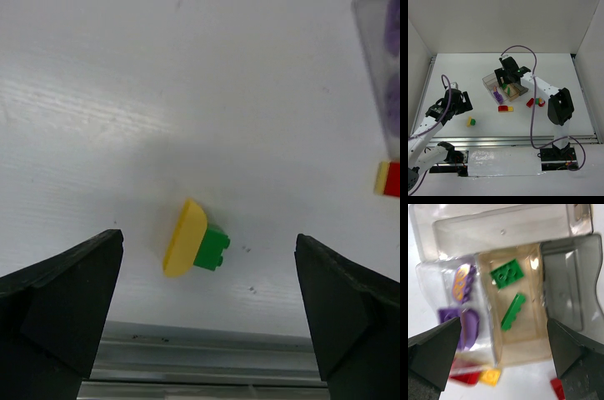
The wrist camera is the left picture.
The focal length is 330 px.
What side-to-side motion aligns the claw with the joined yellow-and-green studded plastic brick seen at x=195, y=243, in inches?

0.5 inches left

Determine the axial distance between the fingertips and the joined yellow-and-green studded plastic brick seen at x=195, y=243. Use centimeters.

About 5.7 centimeters

